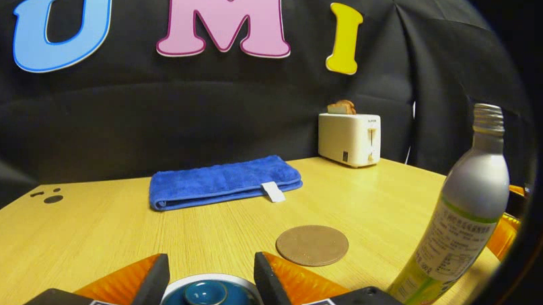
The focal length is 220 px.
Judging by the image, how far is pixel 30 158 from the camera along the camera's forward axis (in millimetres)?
306

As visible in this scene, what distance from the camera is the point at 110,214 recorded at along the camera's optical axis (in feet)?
1.00

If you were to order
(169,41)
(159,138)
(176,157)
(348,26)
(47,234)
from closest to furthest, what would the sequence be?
(47,234)
(169,41)
(159,138)
(176,157)
(348,26)

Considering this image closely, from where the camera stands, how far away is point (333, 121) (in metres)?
0.68

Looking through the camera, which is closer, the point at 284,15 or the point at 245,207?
the point at 245,207

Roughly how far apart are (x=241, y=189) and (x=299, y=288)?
0.35 m

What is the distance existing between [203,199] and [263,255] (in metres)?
0.29

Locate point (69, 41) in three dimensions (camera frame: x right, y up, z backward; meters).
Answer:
(-0.430, 0.311, -0.265)

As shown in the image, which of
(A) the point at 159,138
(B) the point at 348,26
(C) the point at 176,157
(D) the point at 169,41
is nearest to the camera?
(D) the point at 169,41

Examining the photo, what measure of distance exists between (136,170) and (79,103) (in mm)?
264

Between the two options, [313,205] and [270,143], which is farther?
[270,143]

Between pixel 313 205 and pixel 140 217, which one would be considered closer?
pixel 140 217

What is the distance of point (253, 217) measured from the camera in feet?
1.14

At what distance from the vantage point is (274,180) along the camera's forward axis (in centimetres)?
48.0

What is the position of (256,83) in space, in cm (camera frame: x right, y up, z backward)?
(-3.5, 21.7, -57.4)

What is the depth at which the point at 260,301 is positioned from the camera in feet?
0.34

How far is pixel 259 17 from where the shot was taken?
48.2 centimetres

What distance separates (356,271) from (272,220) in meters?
0.17

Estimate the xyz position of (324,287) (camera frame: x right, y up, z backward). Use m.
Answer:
(0.034, -0.078, -0.091)

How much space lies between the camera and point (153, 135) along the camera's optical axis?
1.616 feet

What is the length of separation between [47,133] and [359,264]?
0.71 m

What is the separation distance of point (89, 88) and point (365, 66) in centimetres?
87.8

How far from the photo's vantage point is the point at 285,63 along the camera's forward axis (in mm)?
587
